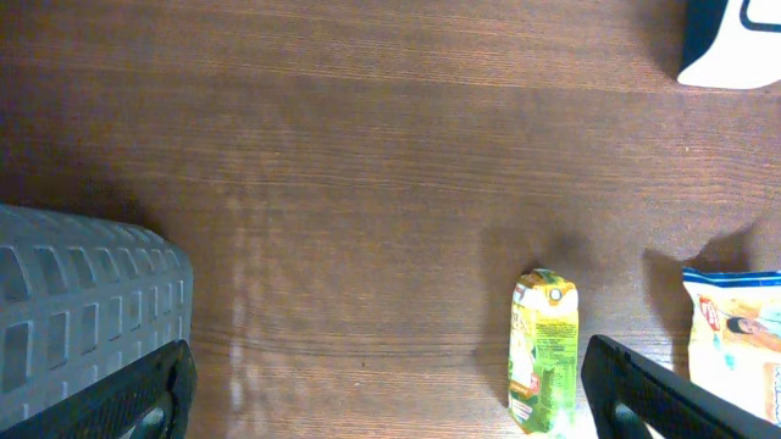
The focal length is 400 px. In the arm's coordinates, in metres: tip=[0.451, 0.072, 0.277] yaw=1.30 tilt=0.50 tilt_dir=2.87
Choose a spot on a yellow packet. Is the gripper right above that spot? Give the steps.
Yellow packet: at (543, 333)
Going straight down, the gripper lands at: (390, 269)
Offset right in the image: about 0.126 m
Offset up in the image: about -0.048 m
Image right, in the arm's axes = (cos(yaw), sin(yaw)) = (cos(1.30), sin(1.30)) = (0.267, 0.964)
Image up, in the arm's axes = (-sin(yaw), cos(yaw)) = (-0.964, 0.267)
Move = offset right * image right + offset up * image up = 0.126 * (0.267, 0.964) + (-0.048) * (-0.964, 0.267) = (0.080, 0.109) m
Goal = tip + move = (0.451, 0.072) + (0.080, 0.109) = (0.531, 0.181) m
Distance to move = sqrt(0.080^2 + 0.109^2) = 0.135 m
Lined up (within 0.02 m)? 0.135 >= 0.02, so no
